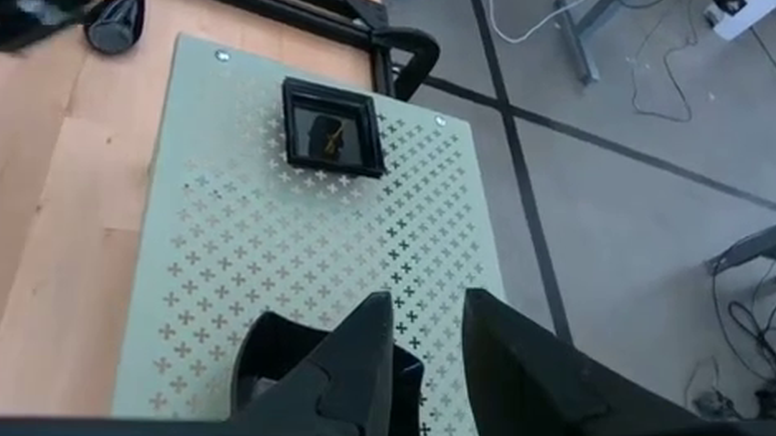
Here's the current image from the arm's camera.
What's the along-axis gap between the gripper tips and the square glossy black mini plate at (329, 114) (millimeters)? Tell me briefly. 257 mm forward.
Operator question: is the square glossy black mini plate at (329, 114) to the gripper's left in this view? yep
